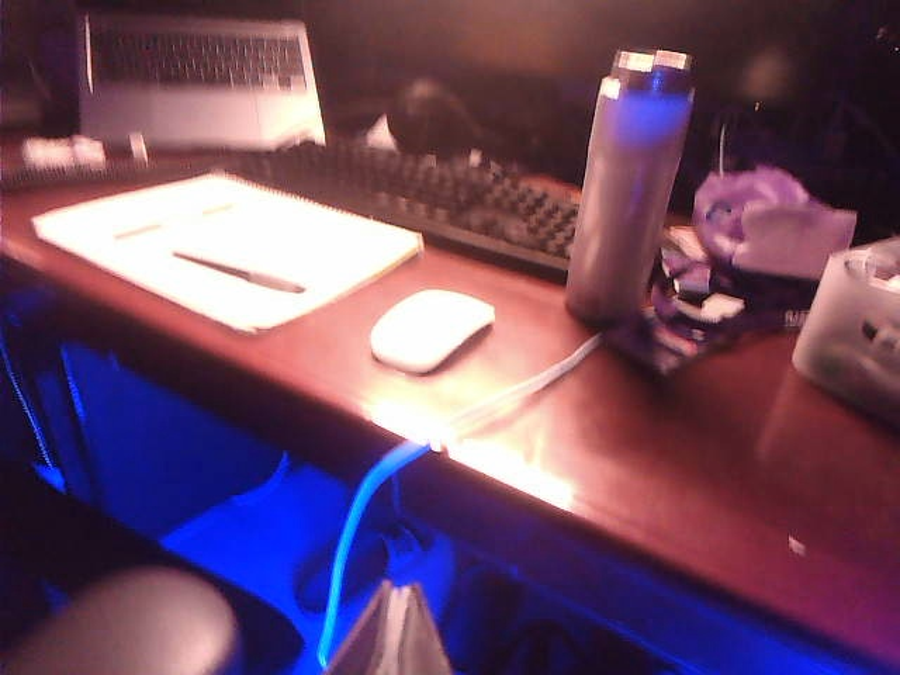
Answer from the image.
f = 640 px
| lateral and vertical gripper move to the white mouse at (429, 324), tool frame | left 2 cm, then down 14 cm |
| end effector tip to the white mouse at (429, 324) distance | 39 cm |
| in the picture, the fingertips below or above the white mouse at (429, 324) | below |
